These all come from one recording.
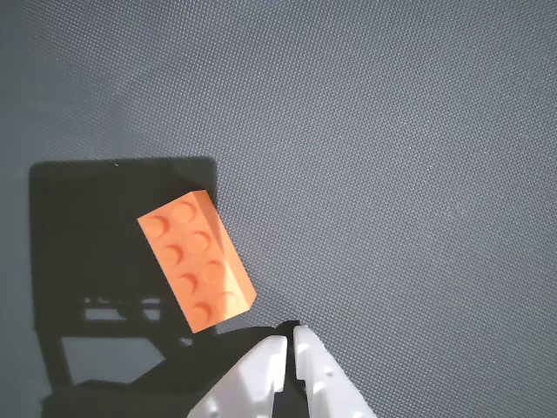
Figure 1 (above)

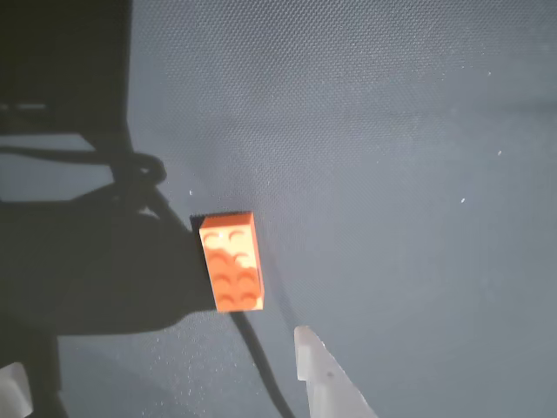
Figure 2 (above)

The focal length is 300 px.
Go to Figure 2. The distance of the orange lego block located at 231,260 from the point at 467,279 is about 0.093 m.
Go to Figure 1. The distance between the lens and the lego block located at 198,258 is 0.077 m.
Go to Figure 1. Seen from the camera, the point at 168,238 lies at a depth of 0.077 m.
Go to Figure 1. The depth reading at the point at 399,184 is 0.088 m.
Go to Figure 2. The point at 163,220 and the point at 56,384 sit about 0.090 m from each other.
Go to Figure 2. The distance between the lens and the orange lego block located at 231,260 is 0.101 m.
